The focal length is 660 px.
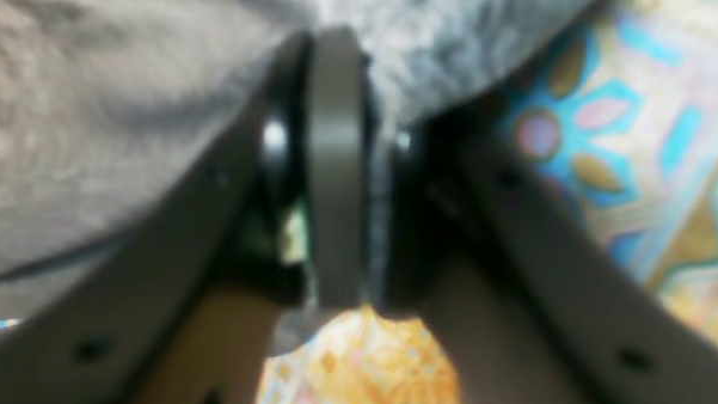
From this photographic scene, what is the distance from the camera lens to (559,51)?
0.643ft

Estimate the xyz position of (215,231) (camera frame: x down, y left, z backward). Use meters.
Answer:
(0.003, 0.016, -0.076)

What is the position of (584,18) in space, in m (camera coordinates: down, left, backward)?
(-0.055, -0.068, -0.191)

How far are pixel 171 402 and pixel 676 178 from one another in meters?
0.158

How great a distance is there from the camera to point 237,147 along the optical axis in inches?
3.49

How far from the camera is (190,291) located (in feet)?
0.222

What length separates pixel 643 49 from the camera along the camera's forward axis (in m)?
0.182

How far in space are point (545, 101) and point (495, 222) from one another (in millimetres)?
135

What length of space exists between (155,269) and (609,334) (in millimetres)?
45

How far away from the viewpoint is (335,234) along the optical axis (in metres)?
0.094

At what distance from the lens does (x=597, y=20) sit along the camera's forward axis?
0.189 m

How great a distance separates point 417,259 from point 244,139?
1.20 inches

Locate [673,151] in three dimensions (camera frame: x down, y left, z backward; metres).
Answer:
(-0.014, -0.087, -0.180)

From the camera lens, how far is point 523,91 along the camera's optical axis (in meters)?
0.204

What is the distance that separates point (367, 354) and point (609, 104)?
0.127 metres

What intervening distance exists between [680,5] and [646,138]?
0.124 ft

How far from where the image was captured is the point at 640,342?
2.42 inches

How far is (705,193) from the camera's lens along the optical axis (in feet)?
0.580
